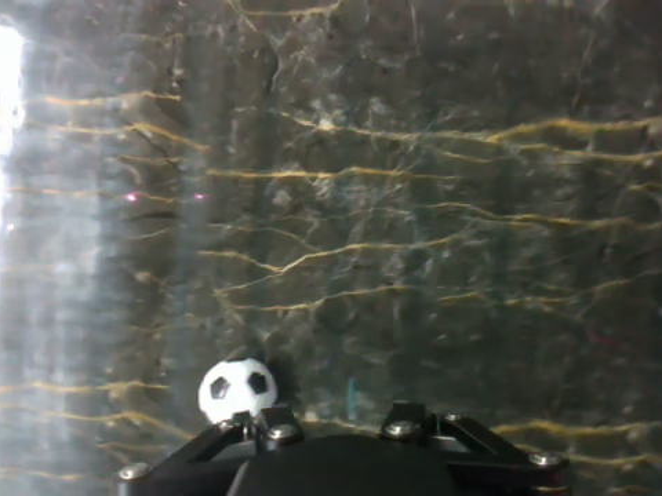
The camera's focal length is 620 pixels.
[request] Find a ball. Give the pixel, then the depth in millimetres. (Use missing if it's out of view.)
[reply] (x=236, y=389), 281 mm
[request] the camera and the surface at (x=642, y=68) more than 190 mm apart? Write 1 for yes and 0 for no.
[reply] 1
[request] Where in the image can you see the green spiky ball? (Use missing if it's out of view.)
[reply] missing
